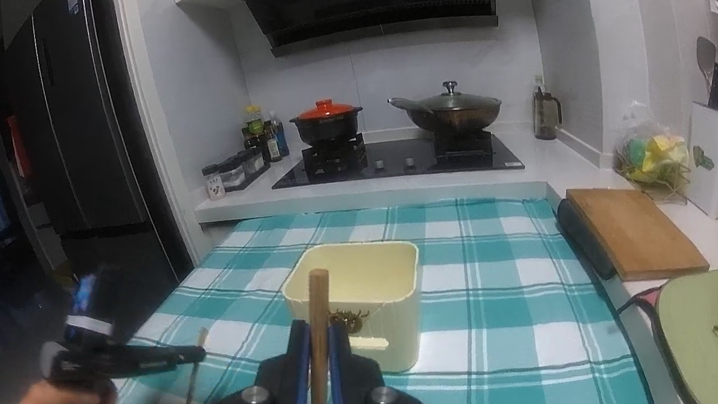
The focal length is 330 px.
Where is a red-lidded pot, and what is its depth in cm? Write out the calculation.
Location: (329, 120)
Edges: (296, 126), (357, 116)
Span in pixels = √((357 - 296)² + (126 - 116)²) = 62 px
Physical span ≈ 20.1 cm
Distance = focal length · physical span / span in pixels = 330 · 20.1 / 62 = 107.0 cm
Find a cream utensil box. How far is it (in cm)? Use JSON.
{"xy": [375, 291], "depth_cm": 48.4}
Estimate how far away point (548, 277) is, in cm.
46.6
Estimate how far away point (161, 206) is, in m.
0.967
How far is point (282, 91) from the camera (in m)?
1.323
